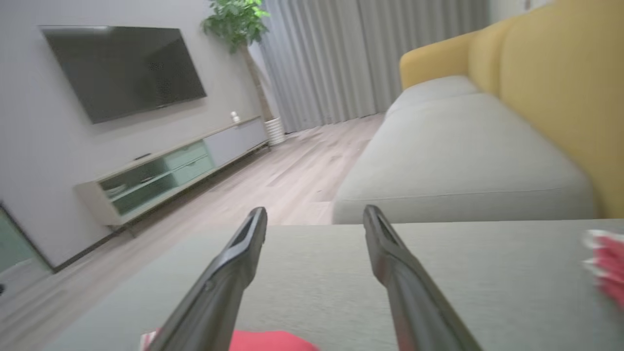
- Would turning the camera left reduce the error in centring the yellow cushion seen at (562, 59)?
= no
- After the wrist spins the camera 360 degrees about its viewing axis, where does the television appear, left or right?
= left
- After swapping the positions of the potted plant and the television in an editor, which side of the potted plant is the television on, right or left?
= right
- Suppose the yellow cushion seen at (562, 59) moved straight down the image without any sideways drift. Would it end up in the right half of the frame?
= yes
